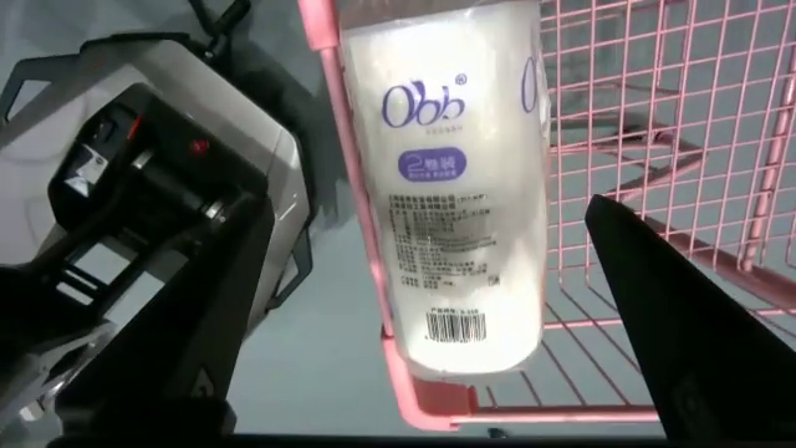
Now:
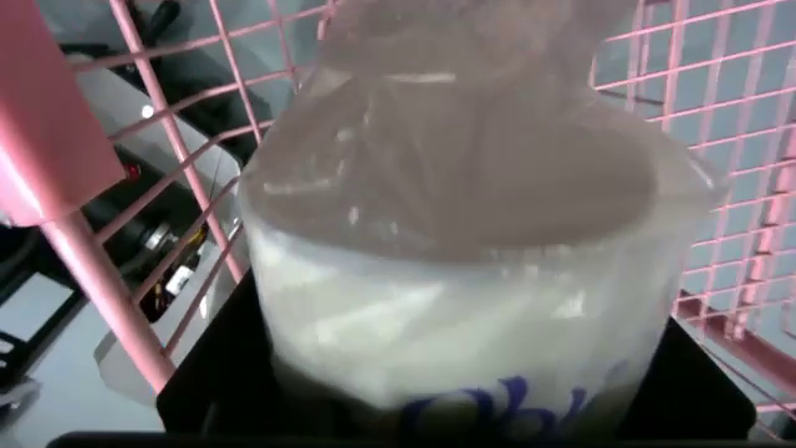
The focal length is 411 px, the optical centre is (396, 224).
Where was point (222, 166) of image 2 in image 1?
[281, 139]
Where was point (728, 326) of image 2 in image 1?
[739, 261]
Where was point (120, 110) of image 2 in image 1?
[202, 90]
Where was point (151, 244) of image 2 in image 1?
[209, 215]
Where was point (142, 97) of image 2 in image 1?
[217, 79]
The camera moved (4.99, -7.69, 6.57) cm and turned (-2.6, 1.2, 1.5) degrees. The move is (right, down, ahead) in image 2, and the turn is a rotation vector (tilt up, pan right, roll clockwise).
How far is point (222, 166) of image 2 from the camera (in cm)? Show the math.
Match in image 1: (281, 139)
Lens distortion: small
Without the rotation = (281, 139) rotated by (2.6, -1.2, -1.5) degrees = (268, 122)
Parallax in x = 268 - 222 = 46 px
Pixels from centre = 268 - 396 = -128 px
Depth = (focal length × move right - pixels from centre × move ahead) / parallax = (411 × 4.99 - (-128) × 6.57) / 46 = (2050.89 - (-840.96)) / 46 = 2891.85 / 46 = 62.9 cm
